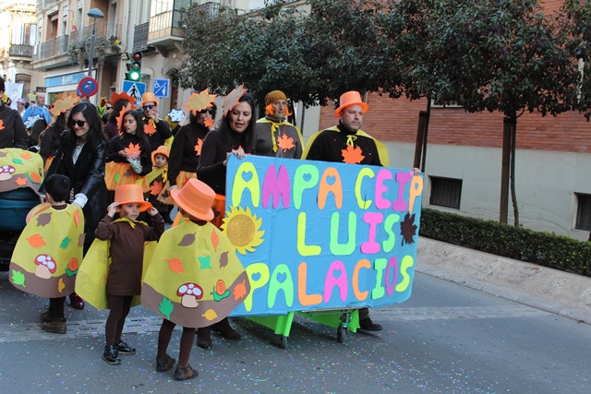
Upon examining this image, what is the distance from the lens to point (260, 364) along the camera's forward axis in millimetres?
4828

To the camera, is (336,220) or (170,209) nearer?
(336,220)

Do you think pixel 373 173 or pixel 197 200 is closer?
pixel 197 200

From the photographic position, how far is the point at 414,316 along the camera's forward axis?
6.69m

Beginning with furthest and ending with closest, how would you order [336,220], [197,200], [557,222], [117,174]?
1. [557,222]
2. [117,174]
3. [336,220]
4. [197,200]

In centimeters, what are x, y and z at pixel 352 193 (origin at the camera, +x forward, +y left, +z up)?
(533, -44, 3)

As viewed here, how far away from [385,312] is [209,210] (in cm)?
306

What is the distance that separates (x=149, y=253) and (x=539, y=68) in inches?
262

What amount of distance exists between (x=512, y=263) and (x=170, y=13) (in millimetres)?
24473

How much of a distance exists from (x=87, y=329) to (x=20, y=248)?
0.82m

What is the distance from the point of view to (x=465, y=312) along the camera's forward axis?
7211mm

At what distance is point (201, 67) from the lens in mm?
19781

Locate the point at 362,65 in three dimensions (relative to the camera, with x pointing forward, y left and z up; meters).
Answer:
(12.14, -1.19, 2.34)

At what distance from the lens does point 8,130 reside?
683 centimetres

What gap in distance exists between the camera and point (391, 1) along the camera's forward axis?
12.2m

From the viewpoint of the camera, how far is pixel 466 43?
930 centimetres

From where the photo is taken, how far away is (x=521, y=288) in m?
8.53

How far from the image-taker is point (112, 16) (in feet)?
131

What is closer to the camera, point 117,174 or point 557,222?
point 117,174

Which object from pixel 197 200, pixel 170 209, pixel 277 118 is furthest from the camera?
pixel 170 209

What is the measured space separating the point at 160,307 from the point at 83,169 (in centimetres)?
187

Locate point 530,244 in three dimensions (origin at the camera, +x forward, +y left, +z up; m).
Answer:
(9.17, -3.15, -0.64)

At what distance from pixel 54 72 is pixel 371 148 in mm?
47477
